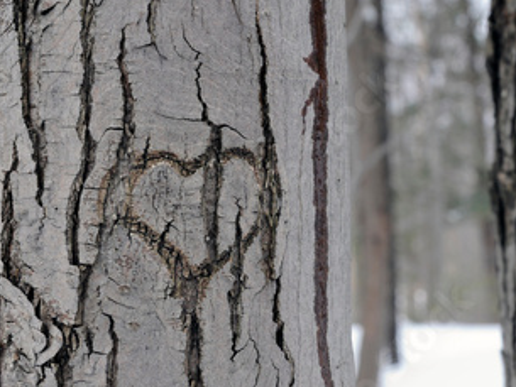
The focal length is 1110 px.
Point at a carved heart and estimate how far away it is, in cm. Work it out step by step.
Pixel: (195, 208)
Endpoints: (126, 222), (259, 196)
Size in pixels = √((259 - 126)² + (222 - 196)²) = 136 px
True size ≈ 11.5 cm
Distance = focal length × true size / size in pixels = 1110 × 11.5 / 136 = 93.9 cm
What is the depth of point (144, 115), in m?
0.924
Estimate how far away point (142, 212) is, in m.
0.925
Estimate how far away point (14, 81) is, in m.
0.937
